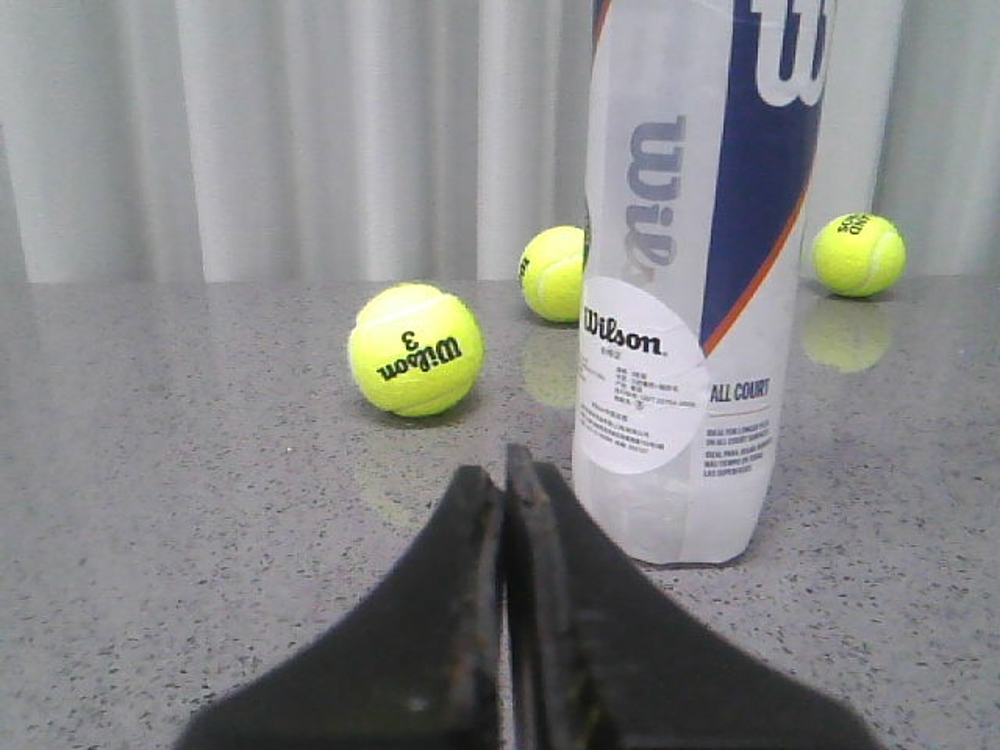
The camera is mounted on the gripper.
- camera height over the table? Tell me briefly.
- The camera is at 16.7 cm.
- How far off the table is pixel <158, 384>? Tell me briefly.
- It's 0.0 cm up.
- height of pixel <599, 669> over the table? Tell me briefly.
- Its height is 12.0 cm.
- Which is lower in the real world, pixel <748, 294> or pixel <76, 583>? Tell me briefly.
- It's pixel <76, 583>.
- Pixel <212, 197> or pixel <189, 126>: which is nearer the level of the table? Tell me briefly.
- Pixel <212, 197> is lower.
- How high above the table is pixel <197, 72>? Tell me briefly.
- Its height is 16.7 cm.
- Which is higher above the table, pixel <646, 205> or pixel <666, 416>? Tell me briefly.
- It's pixel <646, 205>.
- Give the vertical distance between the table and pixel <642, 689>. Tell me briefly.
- It's 12.1 cm up.
